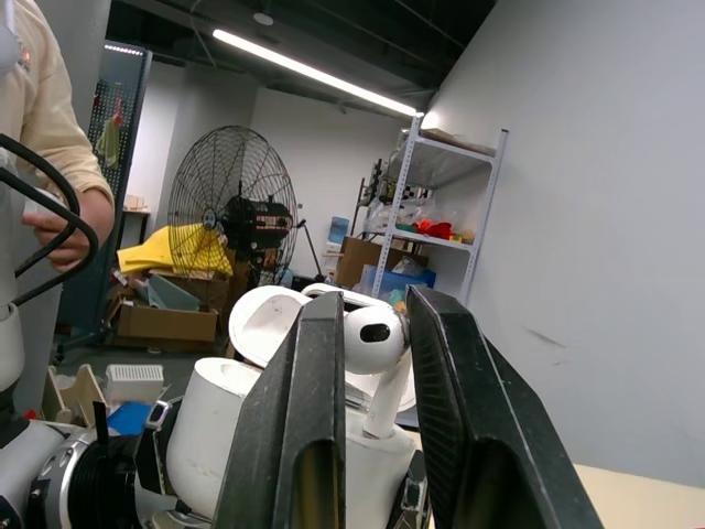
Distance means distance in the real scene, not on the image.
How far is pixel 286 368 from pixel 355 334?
0.113 feet

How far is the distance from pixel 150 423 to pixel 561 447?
0.769ft

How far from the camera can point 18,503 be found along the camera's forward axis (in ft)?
0.752

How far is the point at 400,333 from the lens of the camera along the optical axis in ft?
0.340

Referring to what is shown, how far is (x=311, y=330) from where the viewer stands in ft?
0.250

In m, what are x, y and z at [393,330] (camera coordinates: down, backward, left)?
(0.015, -0.103, -0.011)

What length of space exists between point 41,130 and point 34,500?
0.736 metres

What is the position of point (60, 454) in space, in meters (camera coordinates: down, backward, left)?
(0.110, -0.248, 0.167)

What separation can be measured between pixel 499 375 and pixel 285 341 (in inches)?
1.39

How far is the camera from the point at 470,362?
0.067m

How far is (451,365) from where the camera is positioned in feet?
0.219

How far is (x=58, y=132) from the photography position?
0.771m

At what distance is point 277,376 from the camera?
0.223ft

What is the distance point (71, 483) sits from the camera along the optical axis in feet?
0.779

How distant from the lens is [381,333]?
102 millimetres

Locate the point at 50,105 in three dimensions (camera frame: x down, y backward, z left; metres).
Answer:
(-0.286, -0.761, 0.530)
